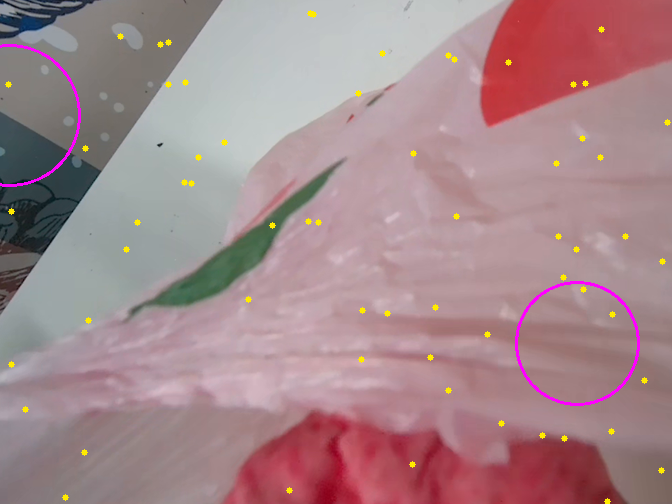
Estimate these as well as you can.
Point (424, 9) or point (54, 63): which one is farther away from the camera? point (54, 63)
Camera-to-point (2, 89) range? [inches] 16.9 in
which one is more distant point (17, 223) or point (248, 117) point (17, 223)
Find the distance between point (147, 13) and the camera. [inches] 18.8 in
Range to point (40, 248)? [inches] 19.3 in
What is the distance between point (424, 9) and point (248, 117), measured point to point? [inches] 5.8 in
